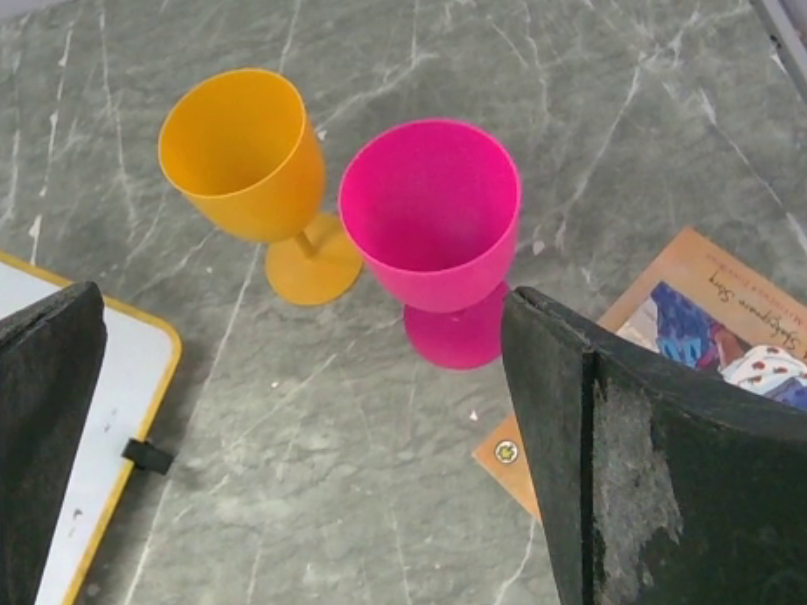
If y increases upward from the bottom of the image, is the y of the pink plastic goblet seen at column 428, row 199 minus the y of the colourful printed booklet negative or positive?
positive
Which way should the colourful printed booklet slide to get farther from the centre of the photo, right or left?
right
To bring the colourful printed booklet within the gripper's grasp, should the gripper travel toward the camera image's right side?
yes
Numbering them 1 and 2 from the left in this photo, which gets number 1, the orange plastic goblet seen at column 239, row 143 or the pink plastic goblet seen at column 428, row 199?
the orange plastic goblet
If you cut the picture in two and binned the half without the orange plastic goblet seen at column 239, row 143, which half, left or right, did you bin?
right
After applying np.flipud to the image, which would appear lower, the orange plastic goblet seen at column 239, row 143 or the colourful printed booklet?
the orange plastic goblet
